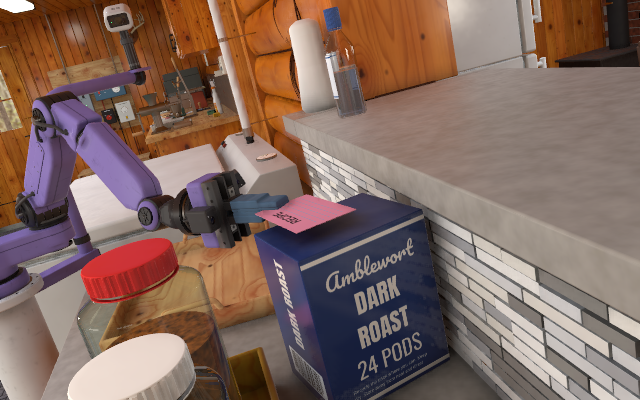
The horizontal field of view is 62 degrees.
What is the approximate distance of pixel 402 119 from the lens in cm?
87.5

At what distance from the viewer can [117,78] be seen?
136.0cm

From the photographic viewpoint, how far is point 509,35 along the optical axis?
198.3cm

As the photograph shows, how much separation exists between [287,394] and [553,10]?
512.7 cm

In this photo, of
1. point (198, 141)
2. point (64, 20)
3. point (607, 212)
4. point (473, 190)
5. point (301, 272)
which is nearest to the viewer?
point (607, 212)

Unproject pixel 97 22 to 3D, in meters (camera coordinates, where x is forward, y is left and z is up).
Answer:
(6.383, 2.641, 2.107)

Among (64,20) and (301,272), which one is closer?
(301,272)

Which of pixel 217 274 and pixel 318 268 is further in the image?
pixel 217 274

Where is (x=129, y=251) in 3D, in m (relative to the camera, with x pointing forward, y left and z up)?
(0.533, 0.189, -0.051)

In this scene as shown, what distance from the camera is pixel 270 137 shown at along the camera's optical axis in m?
2.666

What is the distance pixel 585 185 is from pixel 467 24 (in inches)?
65.52

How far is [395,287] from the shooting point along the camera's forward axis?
60.2 cm

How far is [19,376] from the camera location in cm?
107.9

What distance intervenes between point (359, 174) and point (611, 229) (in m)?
0.534

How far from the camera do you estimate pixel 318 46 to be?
1.177m

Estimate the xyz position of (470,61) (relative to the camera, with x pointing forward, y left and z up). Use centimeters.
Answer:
(196.7, -55.0, 50.6)

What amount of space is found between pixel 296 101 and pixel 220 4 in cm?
171.9

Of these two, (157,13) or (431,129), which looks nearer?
(431,129)

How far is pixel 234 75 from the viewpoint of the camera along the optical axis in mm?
2186

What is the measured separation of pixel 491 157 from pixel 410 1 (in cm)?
73.7

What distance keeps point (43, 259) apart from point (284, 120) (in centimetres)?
77.4

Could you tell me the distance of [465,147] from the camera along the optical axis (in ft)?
2.017

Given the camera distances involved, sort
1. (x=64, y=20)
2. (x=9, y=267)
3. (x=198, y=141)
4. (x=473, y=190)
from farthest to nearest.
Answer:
(x=64, y=20)
(x=198, y=141)
(x=9, y=267)
(x=473, y=190)
